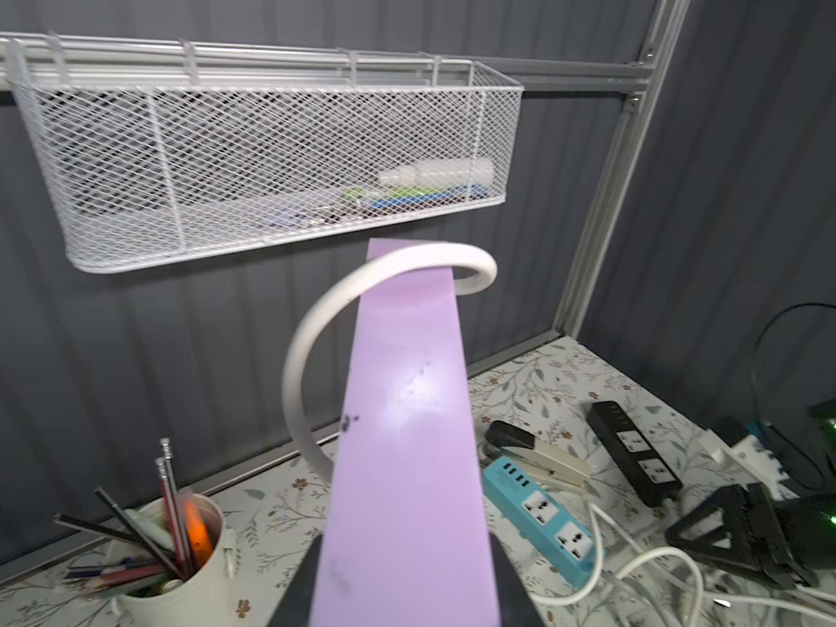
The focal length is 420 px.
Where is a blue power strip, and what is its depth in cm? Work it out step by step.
Location: (544, 522)
Opposite edges: (524, 536), (558, 503)
Size in pixels = sqrt((558 - 524)**2 + (536 - 503)**2) = 47 px
Real size ~ 5.7 cm
Depth = focal length * real size / size in pixels = 420 * 5.7 / 47 = 50.9 cm
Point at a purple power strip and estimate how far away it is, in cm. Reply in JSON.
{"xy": [403, 610], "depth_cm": 6.5}
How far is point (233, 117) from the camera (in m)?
0.332
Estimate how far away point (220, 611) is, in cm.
40.4
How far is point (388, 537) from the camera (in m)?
0.074
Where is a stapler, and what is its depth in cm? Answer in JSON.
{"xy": [548, 465], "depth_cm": 57.4}
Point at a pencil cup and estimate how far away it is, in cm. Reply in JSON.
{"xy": [179, 621], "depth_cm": 36.9}
